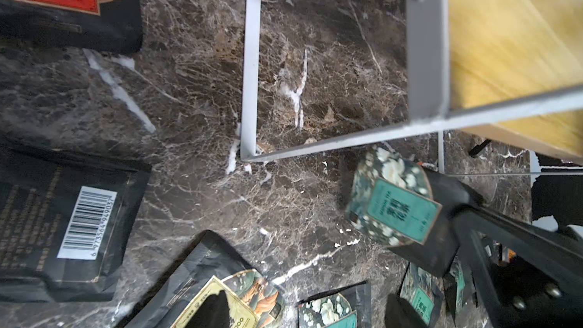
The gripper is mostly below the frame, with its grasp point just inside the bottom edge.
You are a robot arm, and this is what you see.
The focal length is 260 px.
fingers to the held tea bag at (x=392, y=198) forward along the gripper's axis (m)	0.10
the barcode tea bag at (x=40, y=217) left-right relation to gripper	left
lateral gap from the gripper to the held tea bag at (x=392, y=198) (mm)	right by 56
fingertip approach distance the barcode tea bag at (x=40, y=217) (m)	0.04
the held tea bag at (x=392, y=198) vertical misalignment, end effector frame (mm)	down by 24
